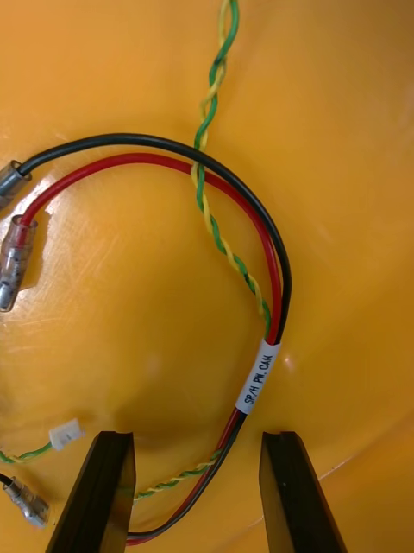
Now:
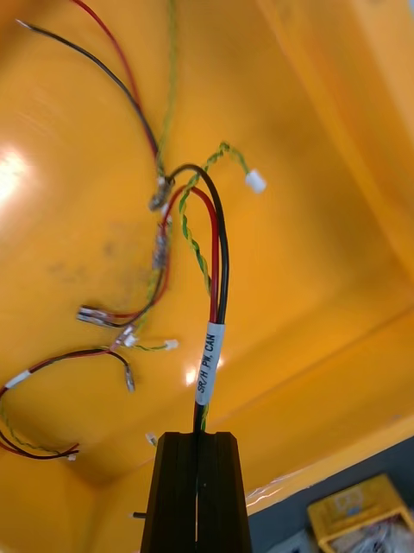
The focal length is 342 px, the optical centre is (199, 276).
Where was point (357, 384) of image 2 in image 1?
out of view
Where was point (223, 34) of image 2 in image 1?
out of view
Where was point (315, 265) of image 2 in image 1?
[364, 131]
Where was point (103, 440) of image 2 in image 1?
out of view
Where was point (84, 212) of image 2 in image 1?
out of view
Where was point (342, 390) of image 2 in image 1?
out of view
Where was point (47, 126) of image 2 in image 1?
out of view
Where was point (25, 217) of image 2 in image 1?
out of view
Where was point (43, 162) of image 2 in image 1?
out of view
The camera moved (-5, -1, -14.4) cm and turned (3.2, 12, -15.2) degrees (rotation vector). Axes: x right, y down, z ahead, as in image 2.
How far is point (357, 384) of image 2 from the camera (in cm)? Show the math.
Match in image 1: out of view, so can't triangulate
Depth ≈ 21.8 cm
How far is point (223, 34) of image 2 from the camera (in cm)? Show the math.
Match in image 1: out of view, so can't triangulate
Depth ≈ 16.2 cm
